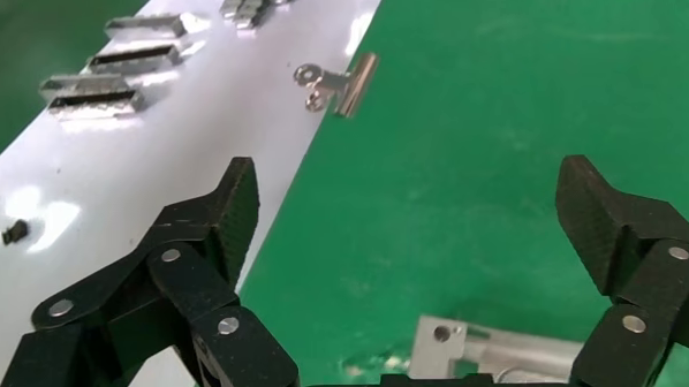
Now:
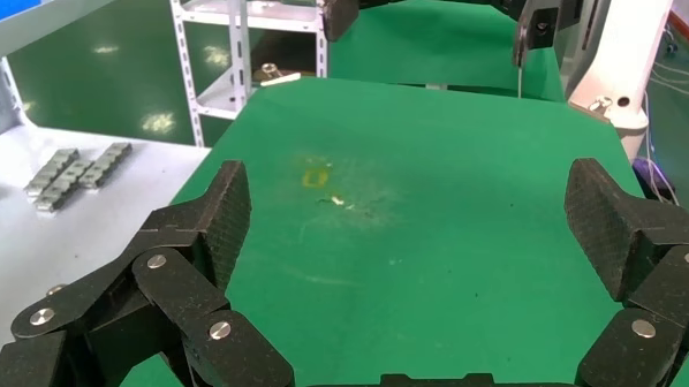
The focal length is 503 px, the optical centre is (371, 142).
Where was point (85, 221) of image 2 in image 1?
[286, 34]
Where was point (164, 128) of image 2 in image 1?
out of view
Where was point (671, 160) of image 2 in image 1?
out of view
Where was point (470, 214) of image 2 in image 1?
out of view
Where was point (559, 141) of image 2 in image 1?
out of view
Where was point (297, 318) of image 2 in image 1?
[594, 77]
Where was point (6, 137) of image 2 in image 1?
out of view
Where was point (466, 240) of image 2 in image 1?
out of view
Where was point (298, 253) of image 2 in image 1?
[567, 13]
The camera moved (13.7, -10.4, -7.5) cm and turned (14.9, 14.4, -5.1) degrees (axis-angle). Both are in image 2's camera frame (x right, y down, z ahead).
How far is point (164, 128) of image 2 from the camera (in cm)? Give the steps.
Same point in image 1: out of view, so can't triangulate
Estimated depth ≈ 214.8 cm
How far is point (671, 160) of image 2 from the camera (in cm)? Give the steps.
Same point in image 1: out of view, so can't triangulate
Estimated depth ≈ 228.2 cm
